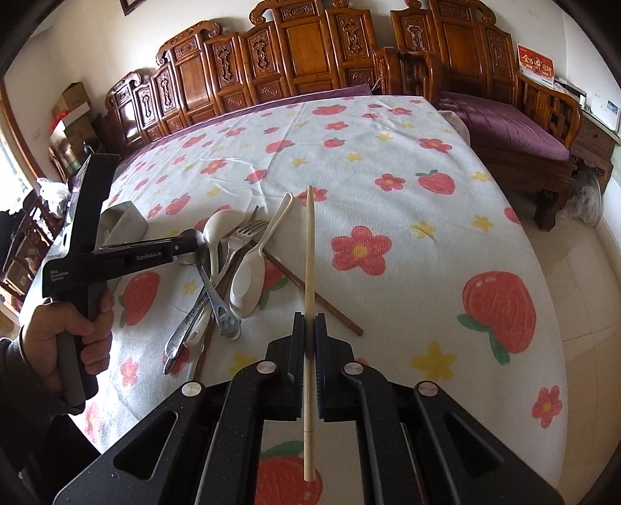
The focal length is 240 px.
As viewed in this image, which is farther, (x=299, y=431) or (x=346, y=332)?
(x=346, y=332)

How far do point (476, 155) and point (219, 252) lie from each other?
380 mm

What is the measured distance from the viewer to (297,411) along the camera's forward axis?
0.221 feet

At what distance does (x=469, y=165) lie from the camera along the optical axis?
26.1 cm

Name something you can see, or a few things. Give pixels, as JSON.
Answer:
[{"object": "chopstick", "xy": [309, 253]}]

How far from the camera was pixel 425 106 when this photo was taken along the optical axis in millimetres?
419

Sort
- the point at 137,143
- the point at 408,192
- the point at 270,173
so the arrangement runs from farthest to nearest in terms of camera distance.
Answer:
the point at 137,143 > the point at 270,173 > the point at 408,192

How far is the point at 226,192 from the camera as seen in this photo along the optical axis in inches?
12.77

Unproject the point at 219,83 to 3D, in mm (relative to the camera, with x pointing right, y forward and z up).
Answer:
(-516, 1019, 1027)

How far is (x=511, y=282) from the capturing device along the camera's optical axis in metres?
0.156

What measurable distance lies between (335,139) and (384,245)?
24.0 centimetres

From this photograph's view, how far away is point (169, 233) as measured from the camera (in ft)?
0.979

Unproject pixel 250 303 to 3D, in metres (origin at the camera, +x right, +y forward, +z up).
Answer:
(-0.049, 0.195, -0.035)

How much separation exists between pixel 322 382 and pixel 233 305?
0.139 m

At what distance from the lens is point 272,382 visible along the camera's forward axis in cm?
7.5

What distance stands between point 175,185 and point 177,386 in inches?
14.80

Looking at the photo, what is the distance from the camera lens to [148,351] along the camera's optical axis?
7.47 inches

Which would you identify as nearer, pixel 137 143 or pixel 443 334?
pixel 443 334
